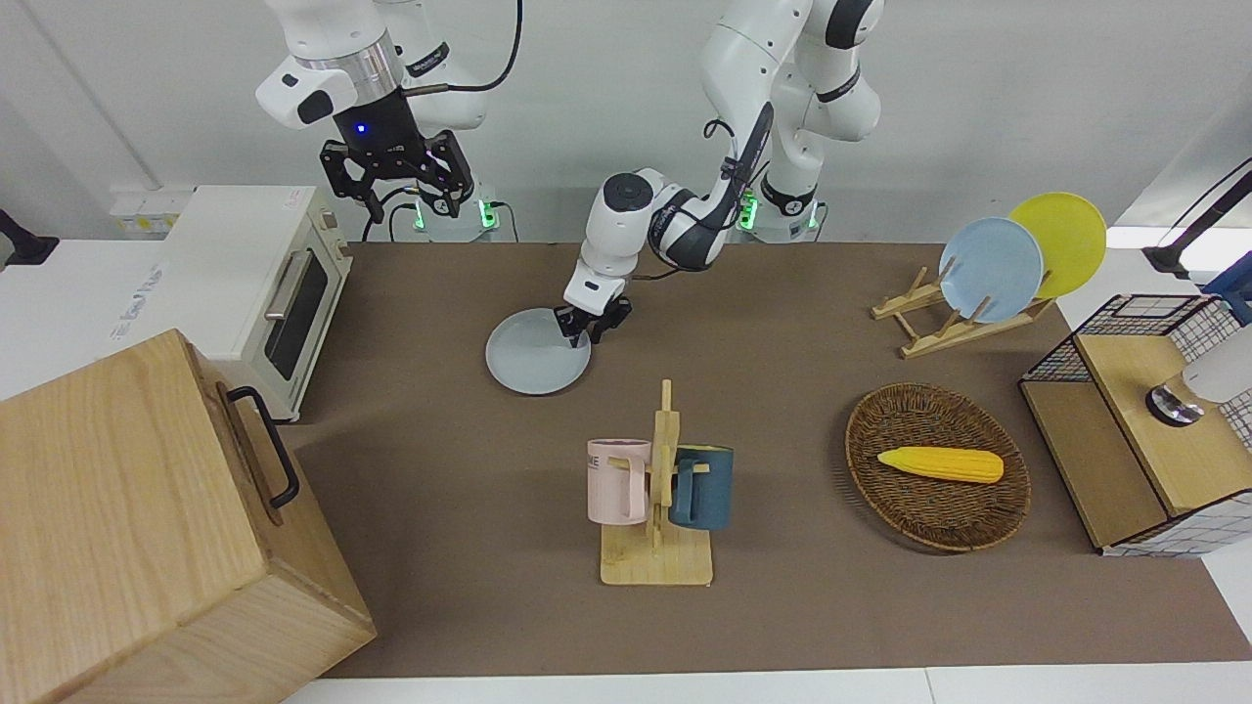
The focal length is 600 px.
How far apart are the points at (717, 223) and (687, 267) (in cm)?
8.1
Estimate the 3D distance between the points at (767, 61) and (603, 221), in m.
0.310
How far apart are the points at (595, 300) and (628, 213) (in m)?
0.146
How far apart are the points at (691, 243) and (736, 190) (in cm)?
9.9
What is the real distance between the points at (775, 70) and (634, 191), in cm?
26.0
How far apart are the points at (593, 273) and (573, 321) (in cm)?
16.9
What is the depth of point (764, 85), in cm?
82.7
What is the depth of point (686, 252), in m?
0.876
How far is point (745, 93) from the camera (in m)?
0.821
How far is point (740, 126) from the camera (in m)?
0.835
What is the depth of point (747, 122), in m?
0.832
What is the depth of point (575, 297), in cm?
89.5
